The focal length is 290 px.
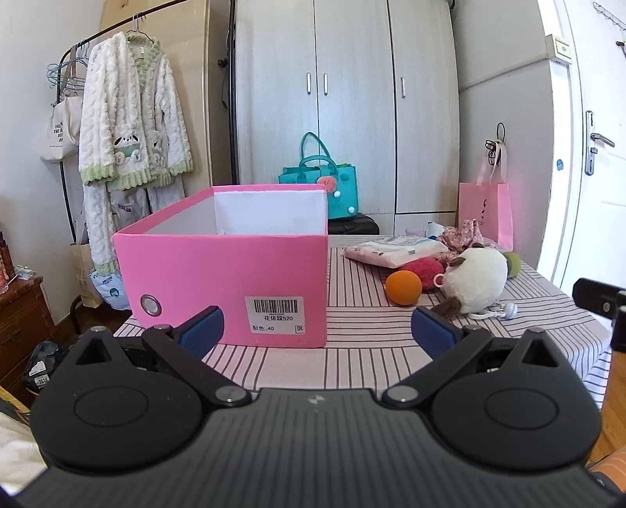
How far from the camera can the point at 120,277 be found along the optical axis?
110.6 cm

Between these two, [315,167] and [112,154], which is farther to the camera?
[315,167]

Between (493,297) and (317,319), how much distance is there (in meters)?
0.196

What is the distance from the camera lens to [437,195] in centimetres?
132.1

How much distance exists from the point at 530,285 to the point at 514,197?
0.718m

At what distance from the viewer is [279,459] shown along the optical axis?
0.040 meters

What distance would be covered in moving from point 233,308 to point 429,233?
0.320 metres

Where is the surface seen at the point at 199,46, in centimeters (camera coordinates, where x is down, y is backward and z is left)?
(-98.9, -106.7, 55.1)

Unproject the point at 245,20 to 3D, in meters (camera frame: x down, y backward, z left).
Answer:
(-1.029, -0.963, 0.302)

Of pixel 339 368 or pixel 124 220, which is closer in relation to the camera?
pixel 339 368

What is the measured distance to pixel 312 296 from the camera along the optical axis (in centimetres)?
24.1

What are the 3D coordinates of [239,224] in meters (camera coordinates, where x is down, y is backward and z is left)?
(-0.052, -0.511, 0.131)

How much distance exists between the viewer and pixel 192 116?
1.192 meters

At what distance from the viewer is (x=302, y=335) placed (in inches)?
10.11

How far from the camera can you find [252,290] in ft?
0.791

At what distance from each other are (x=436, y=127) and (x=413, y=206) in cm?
40.5

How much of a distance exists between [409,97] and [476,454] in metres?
1.396

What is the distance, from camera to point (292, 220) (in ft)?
1.655

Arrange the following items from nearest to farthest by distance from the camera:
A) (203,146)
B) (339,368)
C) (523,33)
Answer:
(339,368), (523,33), (203,146)

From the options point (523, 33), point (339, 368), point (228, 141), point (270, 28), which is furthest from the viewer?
point (228, 141)

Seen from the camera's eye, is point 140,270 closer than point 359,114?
Yes

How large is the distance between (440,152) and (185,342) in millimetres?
1418

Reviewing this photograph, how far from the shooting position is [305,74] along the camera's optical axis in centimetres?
108.4
